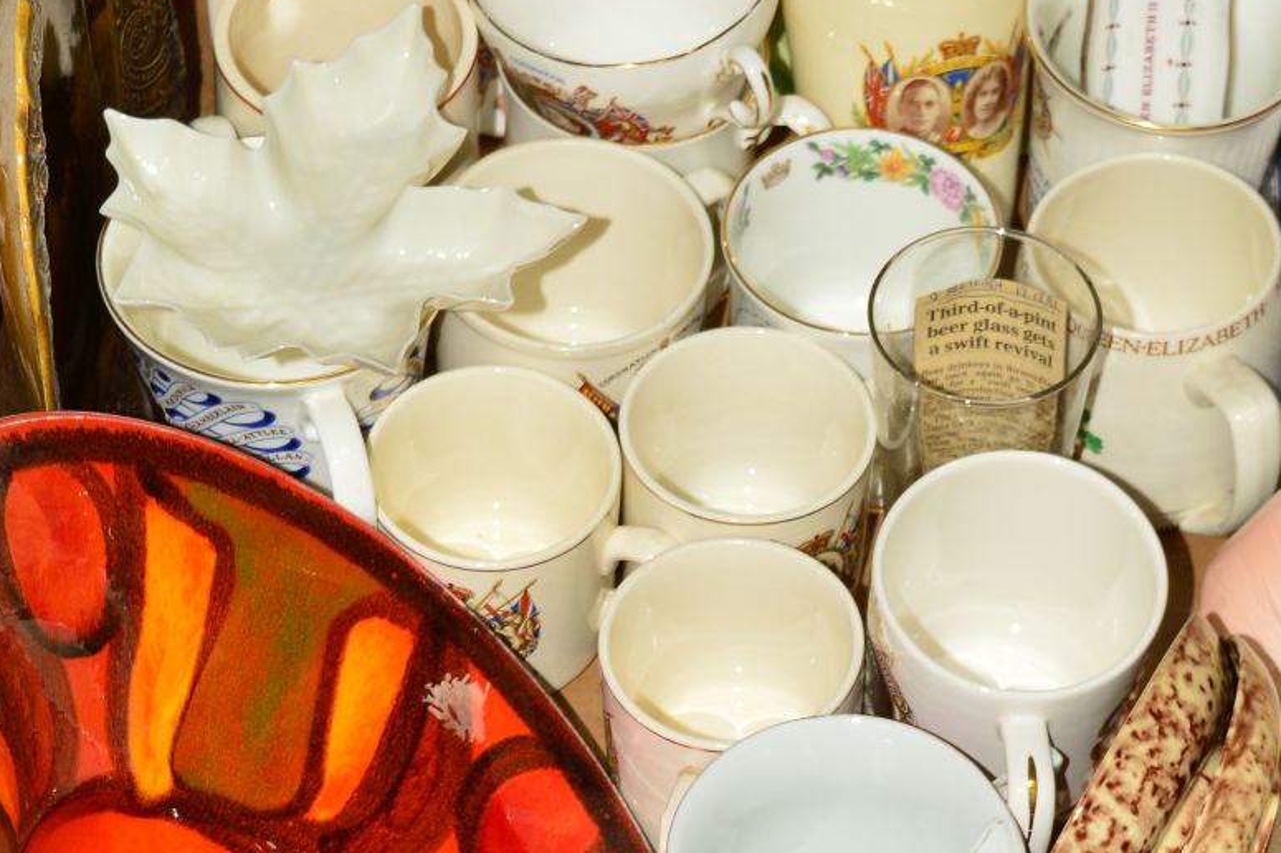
| measured distance the spot at (1162, 209) to the white leaf shaped dish near (321, 210) (centimetres) | 24 |
| the white leaf shaped dish near (321, 210) range from camera (centimetres) | 121 |
| sensor-to-spot at (394, 599) distance (centimetres) | 112 |
| Distance (the spot at (394, 599), the spot at (283, 410)) (centimetres) | 9 |
| depth to the spot at (283, 410) (centimetres) | 118 |
| the spot at (366, 372) depth (from camera) (centimetres) | 119 |
| the spot at (1162, 209) depth value (centimetres) | 126 |
